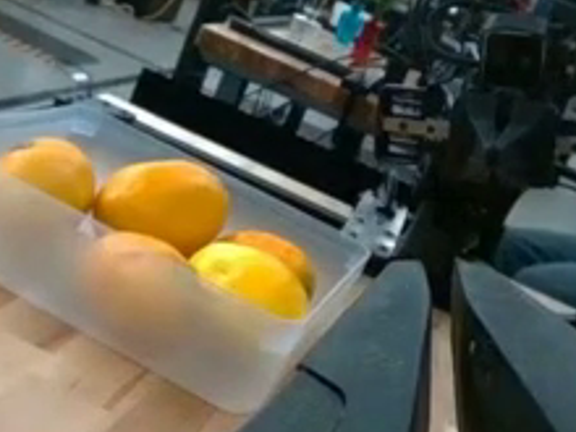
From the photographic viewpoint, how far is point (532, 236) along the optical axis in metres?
2.012

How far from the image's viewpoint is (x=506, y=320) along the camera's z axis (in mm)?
87

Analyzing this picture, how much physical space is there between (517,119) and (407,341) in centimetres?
51.2

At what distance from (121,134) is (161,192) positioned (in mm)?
130

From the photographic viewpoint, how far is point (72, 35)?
15.875ft

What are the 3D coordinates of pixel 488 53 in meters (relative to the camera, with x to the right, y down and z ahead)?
(0.143, -0.116, 0.589)

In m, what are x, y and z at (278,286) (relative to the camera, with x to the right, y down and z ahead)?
(-0.004, 0.043, 0.532)

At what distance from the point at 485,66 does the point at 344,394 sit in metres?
0.551

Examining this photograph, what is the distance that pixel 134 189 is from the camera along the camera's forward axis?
22.59 inches

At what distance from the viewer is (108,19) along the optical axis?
5.496 metres

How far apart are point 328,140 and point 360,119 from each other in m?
0.099

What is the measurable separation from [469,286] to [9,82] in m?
3.902

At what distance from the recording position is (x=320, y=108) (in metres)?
1.838

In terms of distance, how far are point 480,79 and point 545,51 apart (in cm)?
5.0

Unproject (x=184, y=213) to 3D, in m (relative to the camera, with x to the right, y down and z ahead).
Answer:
(-0.068, -0.003, 0.586)

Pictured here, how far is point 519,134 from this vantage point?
0.554 meters

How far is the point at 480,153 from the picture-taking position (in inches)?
22.76

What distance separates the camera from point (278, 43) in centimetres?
199.3
